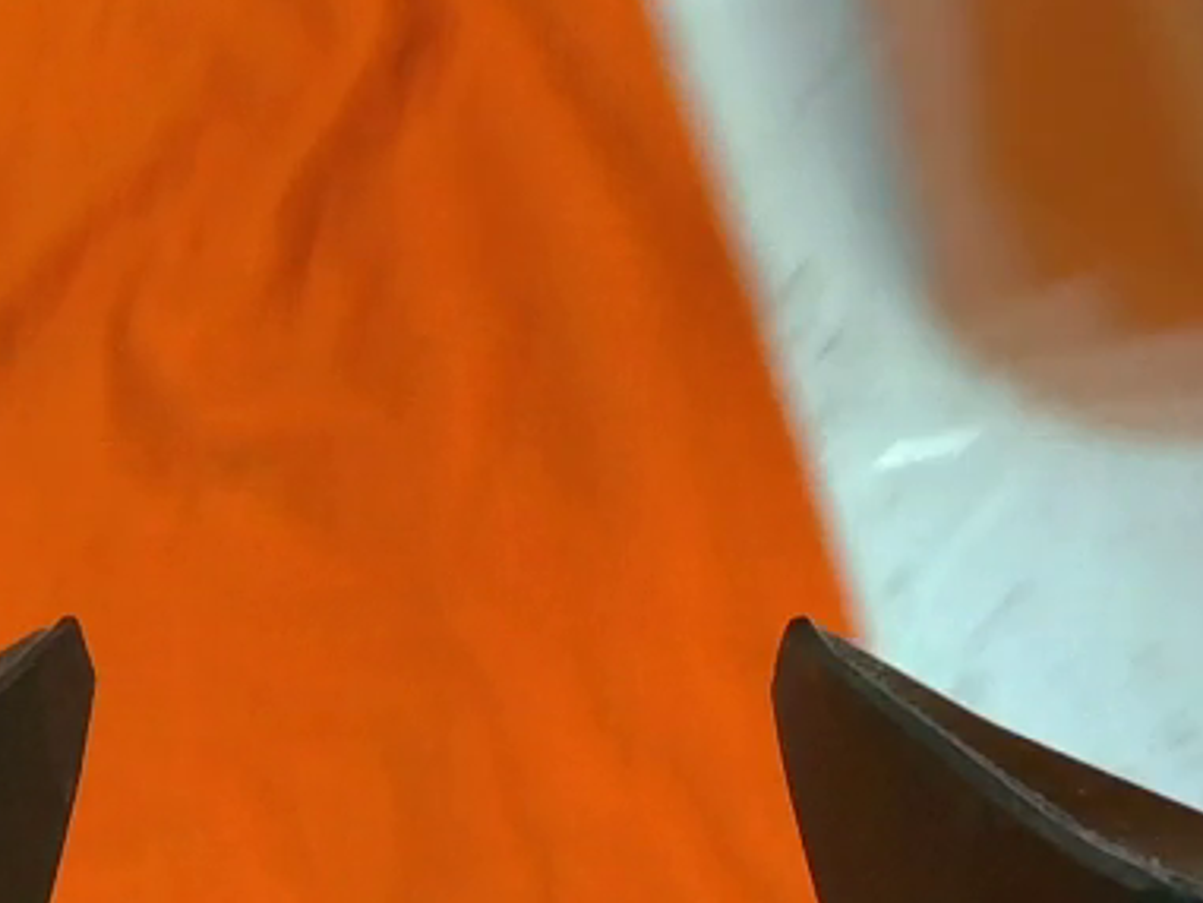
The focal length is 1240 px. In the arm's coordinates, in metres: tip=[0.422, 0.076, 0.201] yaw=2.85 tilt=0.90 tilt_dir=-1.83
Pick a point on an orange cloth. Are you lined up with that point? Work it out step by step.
Orange cloth: at (200, 257)
Where the gripper would land, going straight down: (463, 584)
Offset right in the image: about -0.073 m
Offset up in the image: about 0.094 m
Image right, in the arm's axes = (cos(yaw), sin(yaw)) = (cos(2.85), sin(2.85)) = (-0.958, 0.287)
Image up, in the arm's axes = (-sin(yaw), cos(yaw)) = (-0.287, -0.958)
Move = offset right * image right + offset up * image up = -0.073 * (-0.958, 0.287) + 0.094 * (-0.287, -0.958) = (0.043, -0.111) m
Target = tip + move = (0.422, 0.076) + (0.043, -0.111) = (0.465, -0.035) m
Distance to move = sqrt(0.043^2 + (-0.111)^2) = 0.119 m
Lined up (within 0.02 m)? 0.119 >= 0.02, so no
